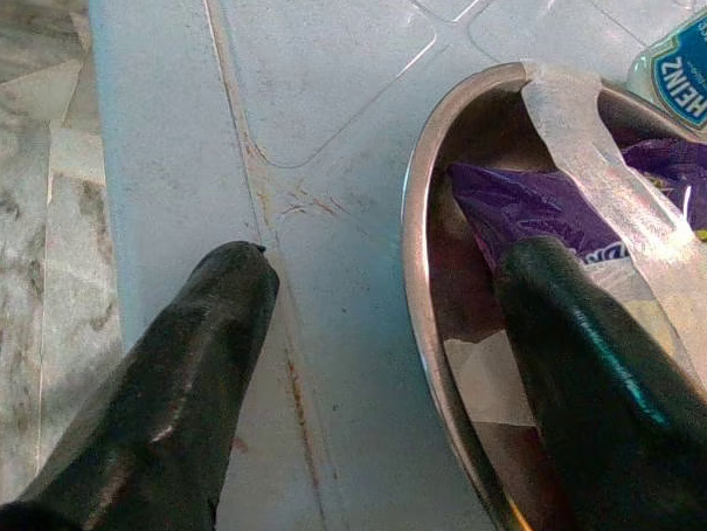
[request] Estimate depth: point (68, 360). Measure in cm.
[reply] 72.2 cm
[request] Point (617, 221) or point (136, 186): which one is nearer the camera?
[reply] point (136, 186)
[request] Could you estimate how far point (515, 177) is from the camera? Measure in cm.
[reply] 14.2 cm
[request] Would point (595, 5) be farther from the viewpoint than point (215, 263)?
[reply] yes
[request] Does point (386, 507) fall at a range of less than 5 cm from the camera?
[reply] no
